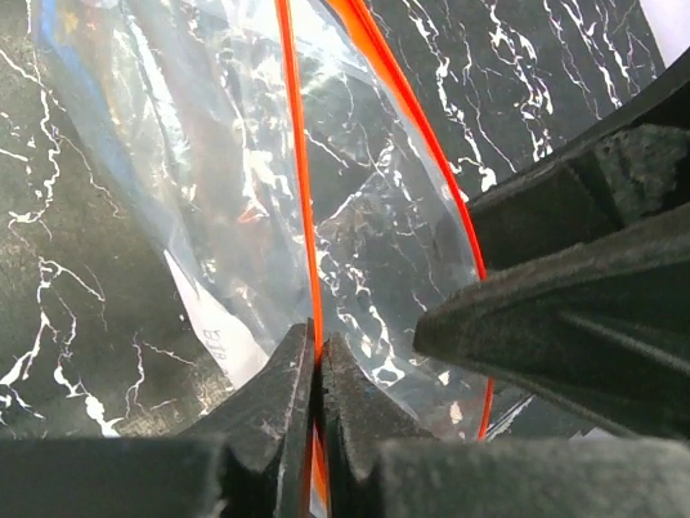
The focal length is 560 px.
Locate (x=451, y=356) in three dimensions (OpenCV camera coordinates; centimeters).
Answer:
(2.6, 2.4, 14.0)

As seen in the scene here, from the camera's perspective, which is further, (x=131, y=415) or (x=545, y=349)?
(x=131, y=415)

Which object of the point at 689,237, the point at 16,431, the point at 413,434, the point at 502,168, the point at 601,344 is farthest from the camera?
the point at 502,168

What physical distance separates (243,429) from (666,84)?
5.59 inches

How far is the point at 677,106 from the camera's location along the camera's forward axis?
0.147m

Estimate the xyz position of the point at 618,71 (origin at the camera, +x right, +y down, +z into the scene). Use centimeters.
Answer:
(29.0, -19.9, 60.1)

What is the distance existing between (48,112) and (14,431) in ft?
0.580

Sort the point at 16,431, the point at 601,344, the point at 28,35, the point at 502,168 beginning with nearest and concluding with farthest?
the point at 601,344 → the point at 16,431 → the point at 28,35 → the point at 502,168

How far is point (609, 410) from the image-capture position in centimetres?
13.3

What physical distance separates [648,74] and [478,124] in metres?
0.280

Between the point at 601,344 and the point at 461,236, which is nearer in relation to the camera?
the point at 601,344

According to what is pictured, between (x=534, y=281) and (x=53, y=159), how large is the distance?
28.7 cm

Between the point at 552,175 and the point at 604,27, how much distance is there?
53.4 cm

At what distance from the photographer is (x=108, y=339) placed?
313 mm

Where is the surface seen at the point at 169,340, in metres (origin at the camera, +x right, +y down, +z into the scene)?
(-0.106, 0.049, 0.329)

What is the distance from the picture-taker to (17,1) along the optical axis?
0.312 metres

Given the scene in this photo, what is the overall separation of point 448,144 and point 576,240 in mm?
306

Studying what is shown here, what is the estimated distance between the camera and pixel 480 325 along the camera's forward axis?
0.435 feet

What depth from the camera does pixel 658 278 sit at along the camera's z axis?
11.4cm

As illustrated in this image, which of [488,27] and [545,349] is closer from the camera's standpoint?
[545,349]

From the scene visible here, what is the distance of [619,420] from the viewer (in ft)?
0.435

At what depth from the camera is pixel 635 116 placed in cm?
15.1

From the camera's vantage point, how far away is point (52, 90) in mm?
315
